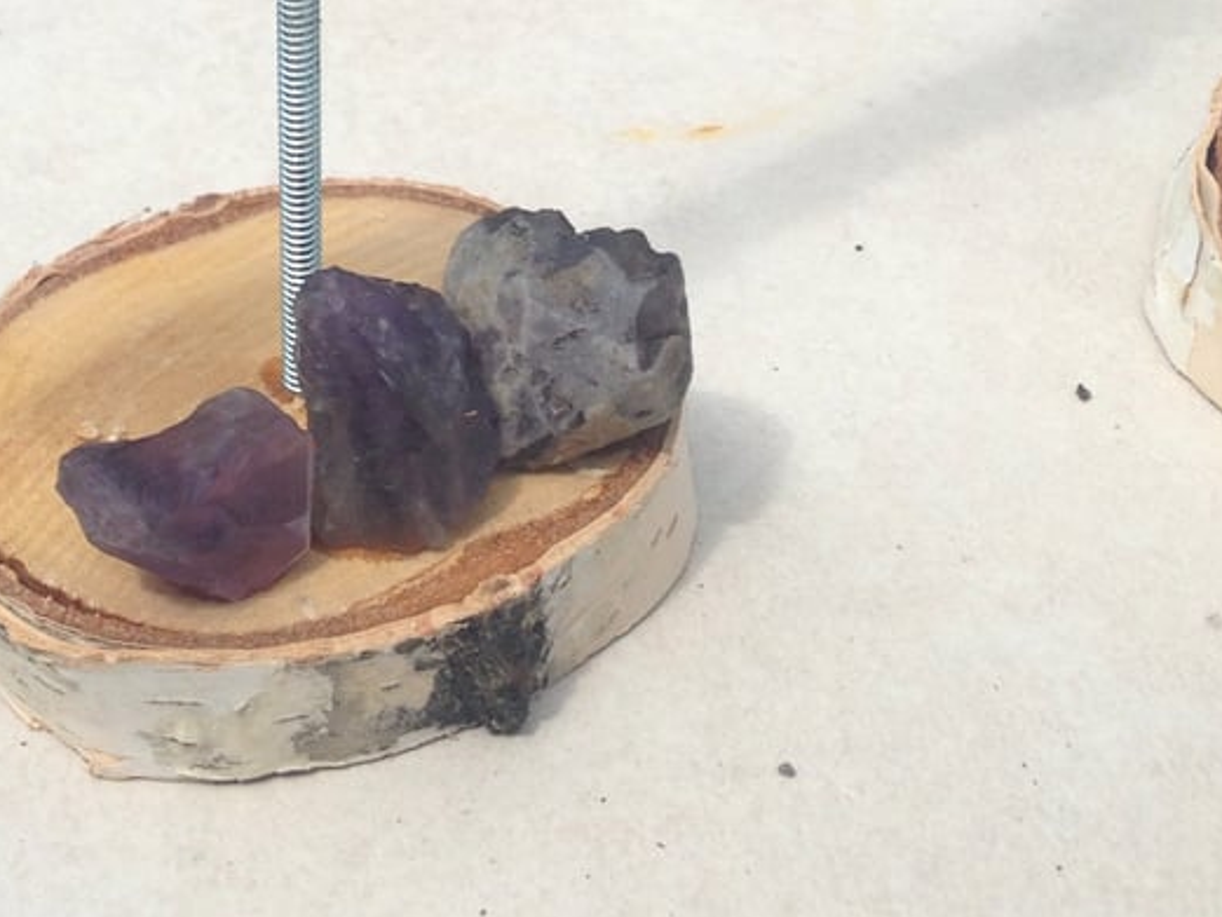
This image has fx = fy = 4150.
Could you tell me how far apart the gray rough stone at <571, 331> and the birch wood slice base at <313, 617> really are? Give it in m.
The distance of the gray rough stone at <571, 331> from the birch wood slice base at <313, 617> is about 0.032m.

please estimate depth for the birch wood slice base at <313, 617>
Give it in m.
From where the picture was taken, the birch wood slice base at <313, 617> is about 0.342m away.

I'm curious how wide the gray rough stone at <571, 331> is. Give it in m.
To fit around the gray rough stone at <571, 331>, the fingers should spread 0.019m.

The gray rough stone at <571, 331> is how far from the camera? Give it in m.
Seen from the camera, the gray rough stone at <571, 331> lies at a depth of 0.347m.

